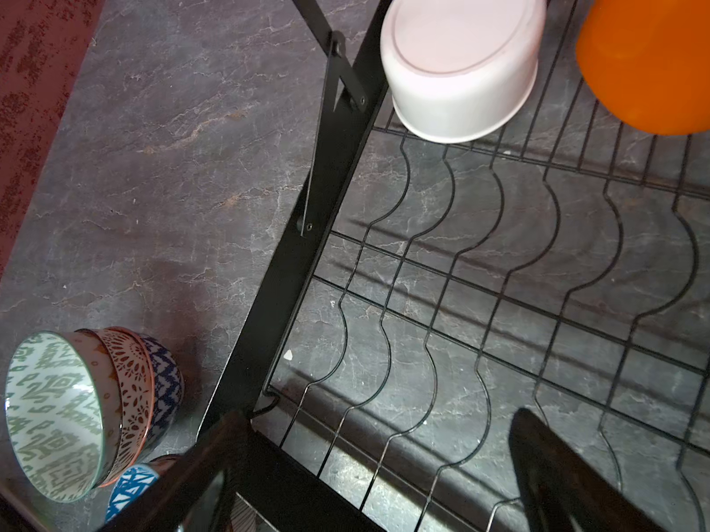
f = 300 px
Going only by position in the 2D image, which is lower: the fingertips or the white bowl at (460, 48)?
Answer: the fingertips
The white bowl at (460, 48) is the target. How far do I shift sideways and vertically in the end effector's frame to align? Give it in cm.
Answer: 5.5 centimetres right, then 11.2 centimetres up
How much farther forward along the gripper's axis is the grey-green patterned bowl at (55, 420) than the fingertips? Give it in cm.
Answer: about 11.2 centimetres
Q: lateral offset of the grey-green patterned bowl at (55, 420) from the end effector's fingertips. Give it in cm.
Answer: 27.0 centimetres left
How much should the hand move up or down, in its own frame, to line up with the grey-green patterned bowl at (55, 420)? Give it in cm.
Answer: 14.4 centimetres down
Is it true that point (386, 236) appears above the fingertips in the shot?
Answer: yes
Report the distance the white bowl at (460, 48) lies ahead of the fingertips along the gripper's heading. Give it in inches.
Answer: about 6.0 inches
